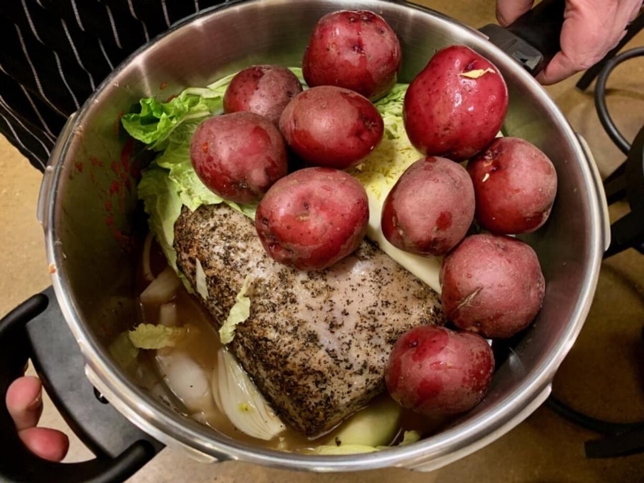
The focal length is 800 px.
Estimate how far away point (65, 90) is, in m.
0.520
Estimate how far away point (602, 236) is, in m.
0.434
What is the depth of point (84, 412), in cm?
42.0
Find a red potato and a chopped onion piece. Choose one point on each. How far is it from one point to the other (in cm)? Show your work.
Red potato: pixel (455, 104), depth: about 43.5 cm
Chopped onion piece: pixel (242, 400), depth: about 49.2 cm
Difference across the image: about 21.0 cm
Depth difference = 49.2 - 43.5 = 5.7 cm
Straight-line distance = sqrt(difference across the image^2 + depth difference^2) = sqrt(21.0^2 + 5.7^2) = 21.8 cm
